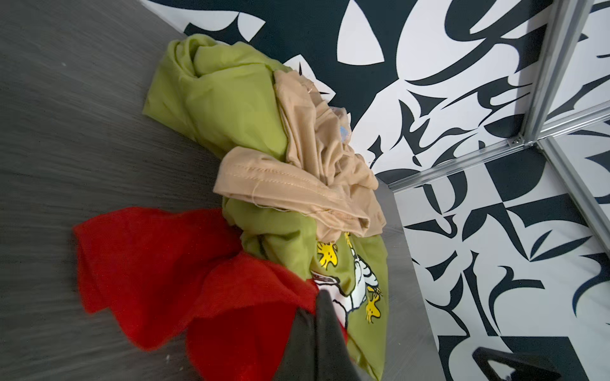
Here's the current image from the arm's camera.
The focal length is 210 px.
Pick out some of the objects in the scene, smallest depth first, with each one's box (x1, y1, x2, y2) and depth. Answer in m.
green shirt: [143, 35, 389, 380]; 0.155 m
beige cloth: [214, 71, 386, 243]; 0.217 m

